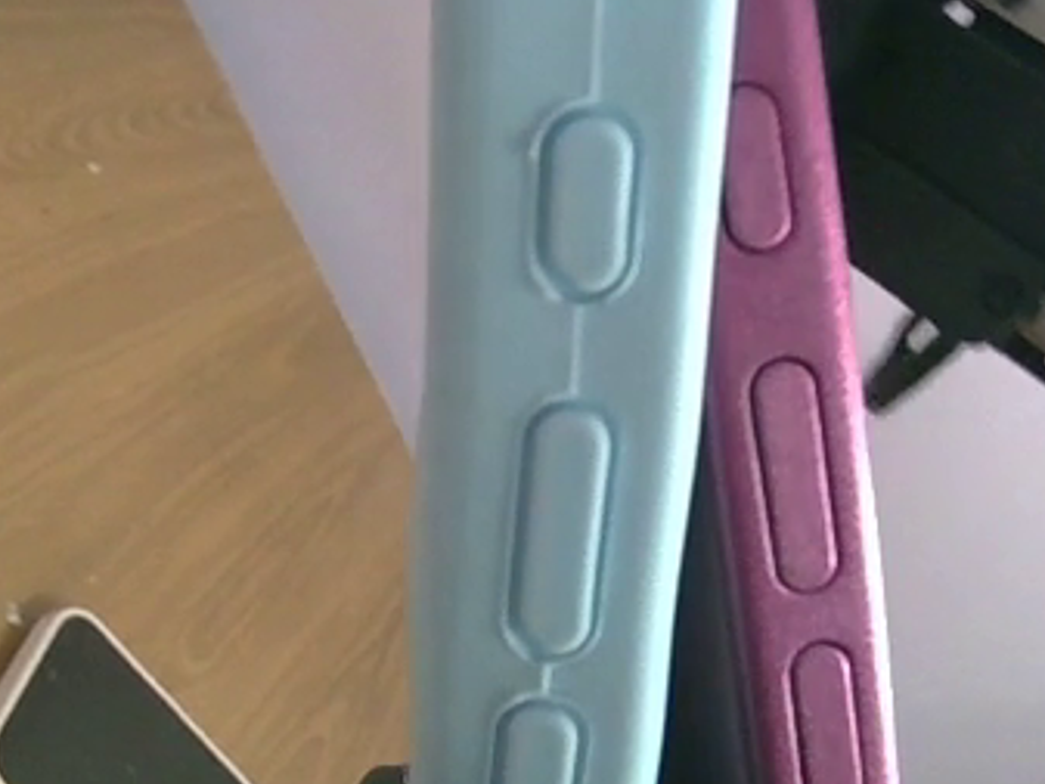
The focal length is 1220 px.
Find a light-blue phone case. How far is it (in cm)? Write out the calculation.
Pixel: (562, 264)
Endpoints: (426, 387), (699, 392)
Span in pixels = √((699 - 426)² + (392 - 387)²) = 273 px
Real span ≈ 1.3 cm
Distance = focal length × real span / span in pixels = 1220 × 1.3 / 273 = 5.8 cm
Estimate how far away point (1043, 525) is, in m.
0.72
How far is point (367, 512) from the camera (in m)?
0.65
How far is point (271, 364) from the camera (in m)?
0.62
